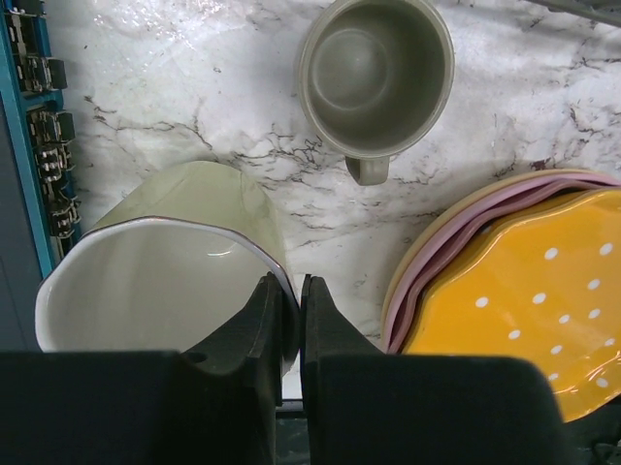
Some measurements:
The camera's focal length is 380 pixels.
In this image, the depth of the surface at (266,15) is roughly 19 centimeters.
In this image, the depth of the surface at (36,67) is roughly 16 centimeters.
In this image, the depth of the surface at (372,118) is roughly 20 centimeters.
